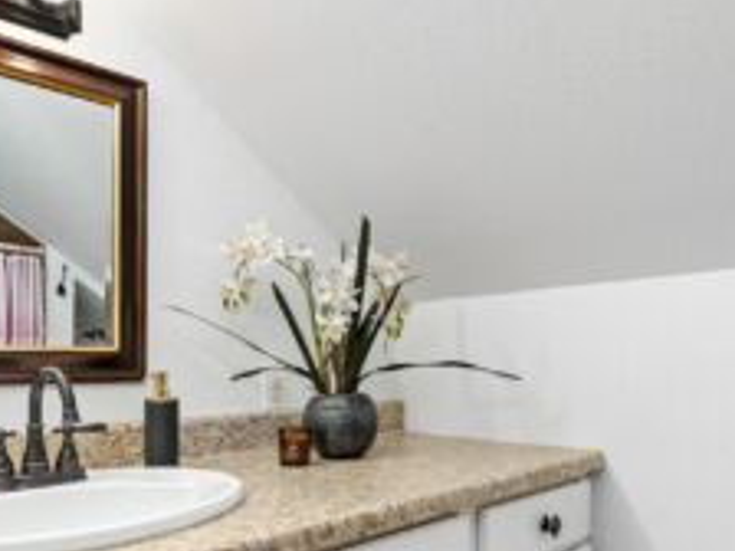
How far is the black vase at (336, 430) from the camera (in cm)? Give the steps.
Edges: (302, 420), (378, 420)
True span ~ 16.6 cm
Apparent span = 378 - 302 = 76 px
Focal length ~ 580 px
Depth = focal length * true span / apparent span = 580 * 16.6 / 76 = 126.7 cm
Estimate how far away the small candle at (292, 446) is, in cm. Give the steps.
Edges: (294, 425), (294, 467)
True span ~ 8.3 cm
Apparent span = 467 - 425 = 42 px
Depth = focal length * true span / apparent span = 580 * 8.3 / 42 = 114.6 cm
